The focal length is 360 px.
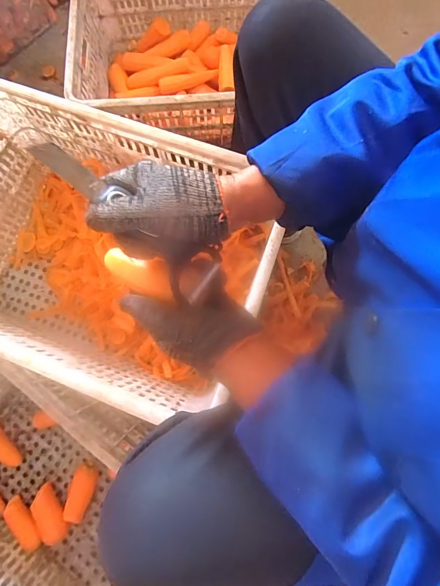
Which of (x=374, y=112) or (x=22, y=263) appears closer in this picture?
(x=374, y=112)

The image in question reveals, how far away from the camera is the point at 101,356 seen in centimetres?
81.1

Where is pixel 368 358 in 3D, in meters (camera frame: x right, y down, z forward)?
(0.119, 0.049, 0.300)

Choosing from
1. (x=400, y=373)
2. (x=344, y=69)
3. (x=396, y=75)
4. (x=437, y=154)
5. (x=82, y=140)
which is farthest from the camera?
(x=82, y=140)

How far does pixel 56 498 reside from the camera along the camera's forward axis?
2.602 ft

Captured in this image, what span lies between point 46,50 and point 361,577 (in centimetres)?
130.5

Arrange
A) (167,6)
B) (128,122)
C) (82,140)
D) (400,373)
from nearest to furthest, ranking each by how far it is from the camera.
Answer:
1. (400,373)
2. (128,122)
3. (82,140)
4. (167,6)

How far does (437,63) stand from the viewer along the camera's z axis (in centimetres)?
27.5

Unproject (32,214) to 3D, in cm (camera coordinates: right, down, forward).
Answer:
(-47.0, -20.1, 85.5)

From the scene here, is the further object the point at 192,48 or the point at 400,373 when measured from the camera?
the point at 192,48

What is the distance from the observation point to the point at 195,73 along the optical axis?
78.7 centimetres

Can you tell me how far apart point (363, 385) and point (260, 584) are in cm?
21.8

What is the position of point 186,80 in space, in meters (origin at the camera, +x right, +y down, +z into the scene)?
(-0.081, -0.510, 0.787)

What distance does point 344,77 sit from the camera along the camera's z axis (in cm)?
39.4

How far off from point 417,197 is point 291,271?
2.006ft

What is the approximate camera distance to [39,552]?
0.785m

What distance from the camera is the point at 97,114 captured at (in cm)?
57.2

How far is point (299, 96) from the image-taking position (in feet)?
1.354

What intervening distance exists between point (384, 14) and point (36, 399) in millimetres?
1262

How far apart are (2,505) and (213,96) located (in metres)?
0.939

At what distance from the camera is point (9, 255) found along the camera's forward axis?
0.850 metres

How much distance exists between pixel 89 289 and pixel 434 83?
2.432 feet
